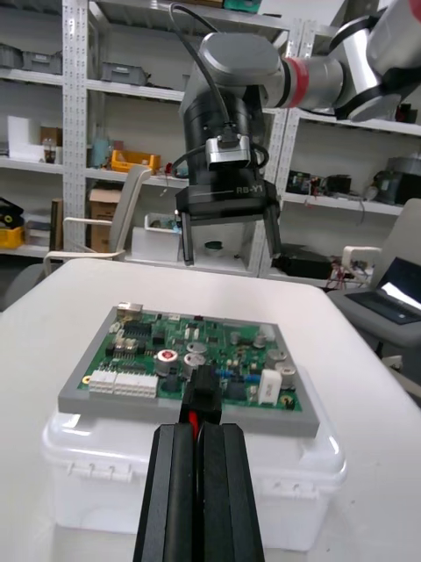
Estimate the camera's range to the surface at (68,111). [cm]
232.1 cm
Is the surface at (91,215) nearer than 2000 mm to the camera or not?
no
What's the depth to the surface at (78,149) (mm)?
2404 mm
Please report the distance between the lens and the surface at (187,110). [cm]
42.9 cm
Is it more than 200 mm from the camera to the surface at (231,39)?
yes
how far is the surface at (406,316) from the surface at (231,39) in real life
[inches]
59.2 in
